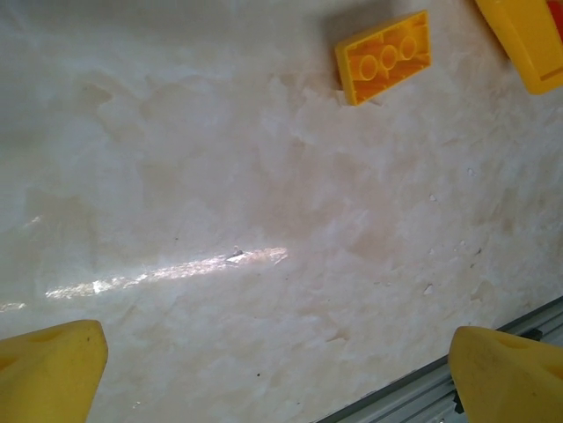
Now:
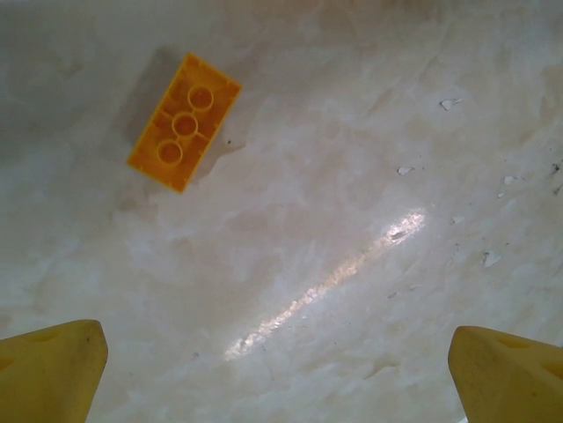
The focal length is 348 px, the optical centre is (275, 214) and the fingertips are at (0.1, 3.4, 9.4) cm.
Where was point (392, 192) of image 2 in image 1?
[419, 208]
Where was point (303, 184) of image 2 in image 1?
[388, 163]
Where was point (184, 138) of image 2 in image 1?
[382, 66]
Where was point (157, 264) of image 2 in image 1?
[271, 149]
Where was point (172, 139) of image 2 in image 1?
[376, 60]
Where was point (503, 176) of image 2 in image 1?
[462, 239]
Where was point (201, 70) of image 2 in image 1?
[419, 31]
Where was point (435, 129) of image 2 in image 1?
[457, 184]
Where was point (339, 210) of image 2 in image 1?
[392, 198]
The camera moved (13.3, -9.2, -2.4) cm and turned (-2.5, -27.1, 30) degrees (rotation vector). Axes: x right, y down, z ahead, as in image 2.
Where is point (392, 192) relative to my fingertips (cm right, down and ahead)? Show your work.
Match in image 1: (419, 208)
Lens distortion: small
Without the rotation = (419, 208) rotated by (2.5, 27.1, -30) degrees = (633, 33)
Shift in x = 633 - 392 = 241 px
Pixels from centre = 633 - 275 = 358 px
Depth = (focal length * move right - pixels from centre * move ahead) / shift = (348 * 13.3 - 358 * (-2.4)) / 241 = (4628.4 - (-859.2)) / 241 = 5487.6 / 241 = 22.8 cm
Right of the camera = (x - centre x) * depth / focal length = (392 - 275) * 22.8 / 348 = 7.7 cm
Down from the camera = (y - centre y) * depth / focal length = (192 - 214) * 22.8 / 348 = -1.4 cm
From the fingertips = (right, down, depth) - fingertips = (7.7, -1.4, 22.8) - (0.1, 3.4, 9.4) = (7.6, -4.8, 13.4) cm
Between the fingers? no
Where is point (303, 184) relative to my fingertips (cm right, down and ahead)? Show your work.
Match in image 1: (388, 163)
Lens distortion: small
Without the rotation = (388, 163) rotated by (2.5, 27.1, -30) degrees = (550, 13)
Shift in x = 550 - 303 = 247 px
Pixels from centre = 550 - 275 = 275 px
Depth = (focal length * move right - pixels from centre * move ahead) / shift = (348 * 13.3 - 275 * (-2.4)) / 247 = (4628.4 - (-660)) / 247 = 5288.4 / 247 = 21.4 cm
Right of the camera = (x - centre x) * depth / focal length = (303 - 275) * 21.4 / 348 = 1.7 cm
Down from the camera = (y - centre y) * depth / focal length = (184 - 214) * 21.4 / 348 = -1.8 cm
From the fingertips = (right, down, depth) - fingertips = (1.7, -1.8, 21.4) - (0.1, 3.4, 9.4) = (1.6, -5.2, 12.0) cm
Between the fingers? no
